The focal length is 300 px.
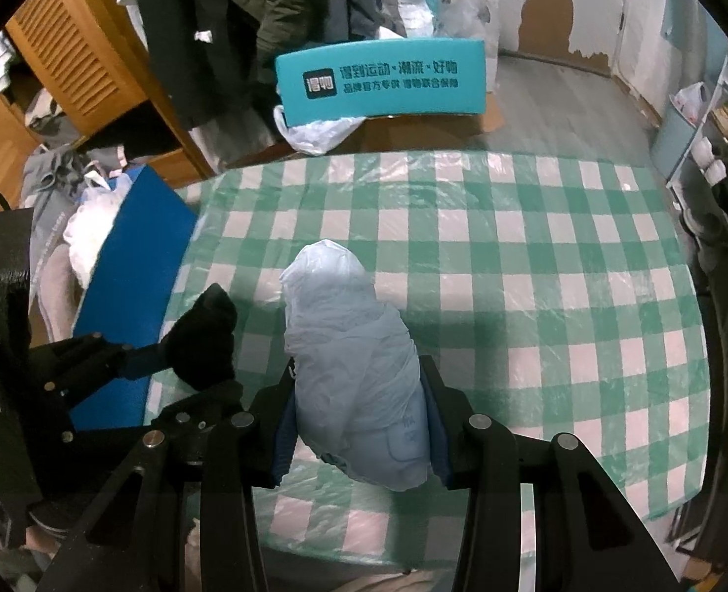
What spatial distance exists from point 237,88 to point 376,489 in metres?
0.677

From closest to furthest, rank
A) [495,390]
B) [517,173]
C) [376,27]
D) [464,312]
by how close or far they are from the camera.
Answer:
[495,390] < [464,312] < [517,173] < [376,27]

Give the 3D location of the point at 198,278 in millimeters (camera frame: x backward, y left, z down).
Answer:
(-294, 178, -17)

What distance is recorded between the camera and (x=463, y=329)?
254mm

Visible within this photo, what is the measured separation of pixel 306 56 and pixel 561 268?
1.545ft

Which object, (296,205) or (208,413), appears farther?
(296,205)

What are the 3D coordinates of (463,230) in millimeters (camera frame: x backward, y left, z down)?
(-285, -98, -65)

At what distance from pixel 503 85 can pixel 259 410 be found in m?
1.374

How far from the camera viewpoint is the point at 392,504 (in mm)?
192

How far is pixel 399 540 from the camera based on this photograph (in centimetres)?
17.1

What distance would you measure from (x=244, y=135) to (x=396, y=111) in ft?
1.700

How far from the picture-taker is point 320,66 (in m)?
0.384

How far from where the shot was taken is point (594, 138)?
0.759 meters

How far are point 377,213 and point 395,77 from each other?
0.277m

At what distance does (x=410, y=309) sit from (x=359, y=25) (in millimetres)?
462

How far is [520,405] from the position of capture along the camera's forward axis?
0.707 ft

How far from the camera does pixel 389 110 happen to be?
0.438 metres

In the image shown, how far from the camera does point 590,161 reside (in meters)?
0.265

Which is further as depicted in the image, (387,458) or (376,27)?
(376,27)

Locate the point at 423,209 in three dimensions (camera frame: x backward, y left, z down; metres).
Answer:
(-0.298, -0.060, -0.088)

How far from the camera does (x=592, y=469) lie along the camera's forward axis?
2.08 inches

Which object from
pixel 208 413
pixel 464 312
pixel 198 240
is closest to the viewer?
pixel 208 413

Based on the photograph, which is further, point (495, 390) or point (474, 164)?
point (474, 164)
